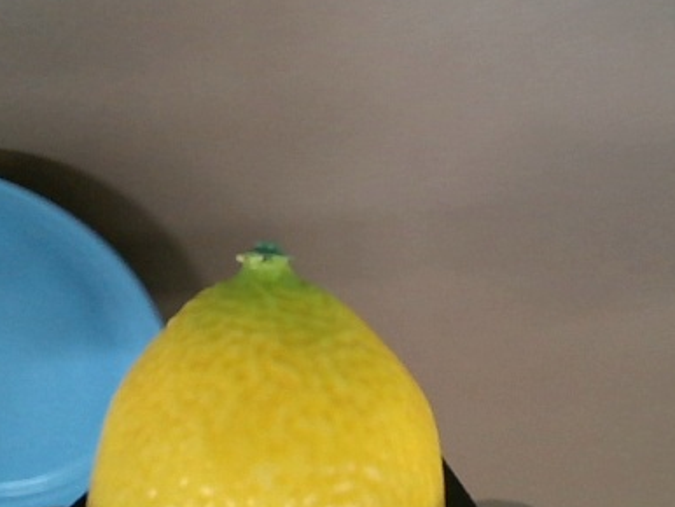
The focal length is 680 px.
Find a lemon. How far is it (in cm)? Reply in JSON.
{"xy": [266, 483], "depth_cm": 9.4}
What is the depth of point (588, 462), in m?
0.352
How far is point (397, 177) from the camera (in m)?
0.291
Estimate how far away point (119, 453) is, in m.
0.104
